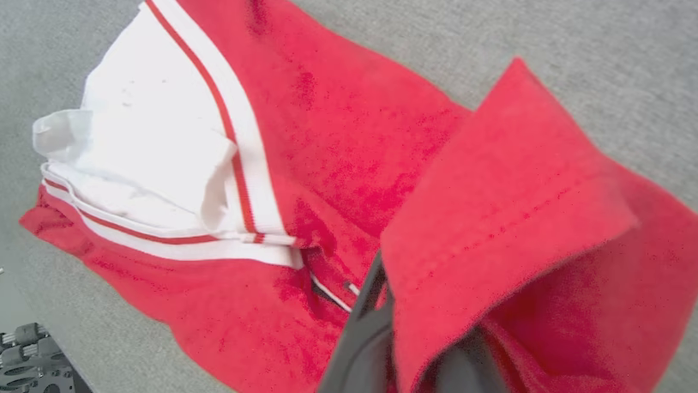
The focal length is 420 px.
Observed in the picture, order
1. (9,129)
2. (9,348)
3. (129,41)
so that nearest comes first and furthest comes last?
(129,41) < (9,129) < (9,348)

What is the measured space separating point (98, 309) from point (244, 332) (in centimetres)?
11.0

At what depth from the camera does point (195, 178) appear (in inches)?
7.76

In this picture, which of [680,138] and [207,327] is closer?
[680,138]

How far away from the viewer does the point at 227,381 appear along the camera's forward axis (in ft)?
0.602

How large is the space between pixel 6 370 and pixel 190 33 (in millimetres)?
472

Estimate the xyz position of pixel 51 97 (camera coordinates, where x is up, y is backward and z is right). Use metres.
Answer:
(0.062, -0.293, -0.187)

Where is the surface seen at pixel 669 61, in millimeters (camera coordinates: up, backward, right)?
(58, -163, 134)

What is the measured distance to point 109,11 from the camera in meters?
0.296

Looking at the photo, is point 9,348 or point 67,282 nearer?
point 67,282

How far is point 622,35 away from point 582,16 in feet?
0.065

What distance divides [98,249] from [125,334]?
46 mm

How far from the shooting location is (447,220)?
8.7cm

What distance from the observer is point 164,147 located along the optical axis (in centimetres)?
21.0

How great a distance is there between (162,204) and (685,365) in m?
0.228

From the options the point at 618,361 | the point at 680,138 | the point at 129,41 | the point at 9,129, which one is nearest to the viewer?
the point at 618,361

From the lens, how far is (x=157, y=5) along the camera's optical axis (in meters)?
0.239

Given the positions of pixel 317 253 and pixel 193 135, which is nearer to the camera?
pixel 317 253

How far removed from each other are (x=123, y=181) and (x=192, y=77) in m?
0.060

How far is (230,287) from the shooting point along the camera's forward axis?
0.635 ft

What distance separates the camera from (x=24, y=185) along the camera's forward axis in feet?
0.939

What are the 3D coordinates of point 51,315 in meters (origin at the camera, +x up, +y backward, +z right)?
(-0.069, -0.259, -0.172)

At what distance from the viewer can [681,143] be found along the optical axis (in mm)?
150
